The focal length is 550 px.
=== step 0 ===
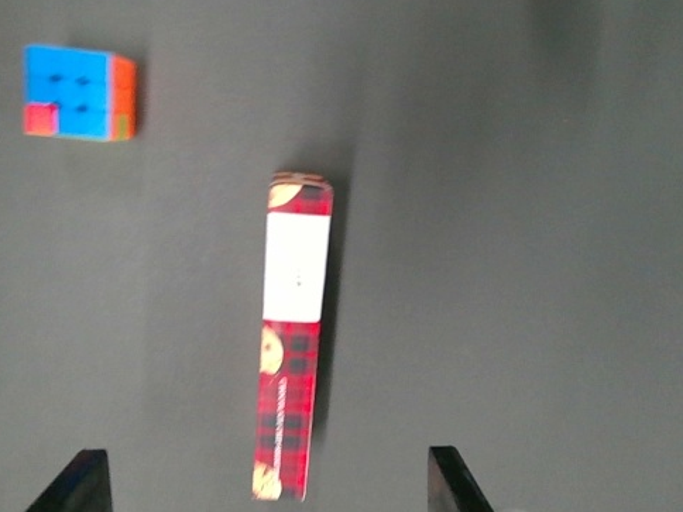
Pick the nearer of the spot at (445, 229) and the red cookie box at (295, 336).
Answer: The red cookie box at (295, 336)
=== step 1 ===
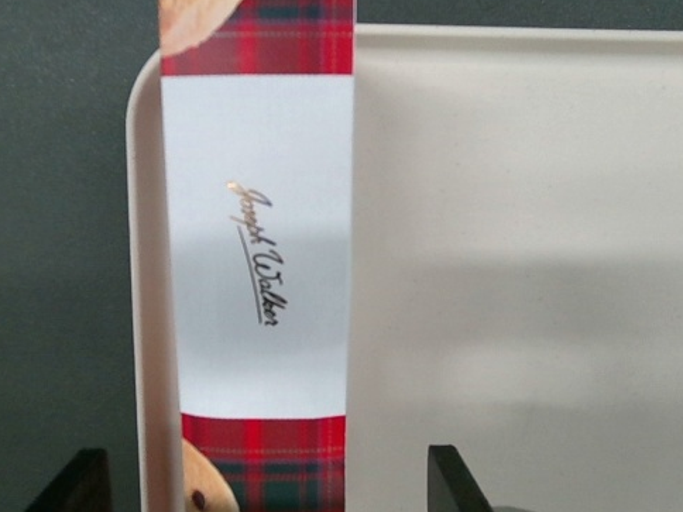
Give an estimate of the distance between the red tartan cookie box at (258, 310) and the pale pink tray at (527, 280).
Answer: 12 centimeters
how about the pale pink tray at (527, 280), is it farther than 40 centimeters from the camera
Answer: No
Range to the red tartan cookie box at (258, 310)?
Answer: 11 centimeters
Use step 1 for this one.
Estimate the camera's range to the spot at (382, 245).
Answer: 20 centimeters
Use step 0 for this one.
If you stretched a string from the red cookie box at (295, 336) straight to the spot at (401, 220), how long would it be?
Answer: 14 centimeters
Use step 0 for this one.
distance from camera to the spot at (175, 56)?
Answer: 41 centimeters
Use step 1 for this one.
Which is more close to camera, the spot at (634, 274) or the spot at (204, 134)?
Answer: The spot at (204, 134)
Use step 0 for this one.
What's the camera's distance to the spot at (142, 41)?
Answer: 40 centimeters
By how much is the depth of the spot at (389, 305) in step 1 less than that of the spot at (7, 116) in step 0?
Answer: 20 centimeters
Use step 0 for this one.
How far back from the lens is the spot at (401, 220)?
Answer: 46 centimeters
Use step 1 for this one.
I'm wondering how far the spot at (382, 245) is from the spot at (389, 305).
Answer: 2 centimeters
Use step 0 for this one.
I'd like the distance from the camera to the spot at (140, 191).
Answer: 43 centimeters
